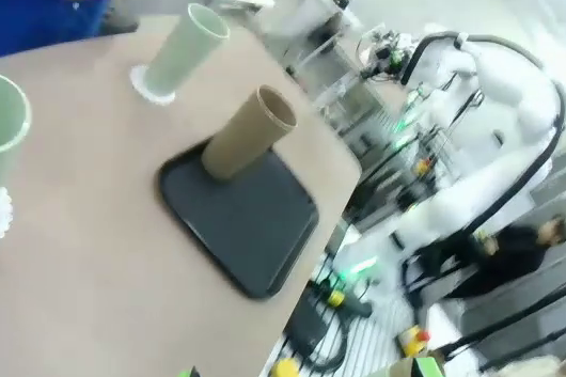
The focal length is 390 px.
What camera-frame translation would place the black tray seen at (253,221) exactly where the brown-tan cup seen at (265,118) is (left/right, up/down, forward/back)? Use centimetres. Count right and down and forward as positive. Return JSON. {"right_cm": 3.3, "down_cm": -14.3, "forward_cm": -11.6}
Relative to the brown-tan cup seen at (265,118), is the mint green cup seen at (201,30) up or down in the image? Return JSON. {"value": "up"}
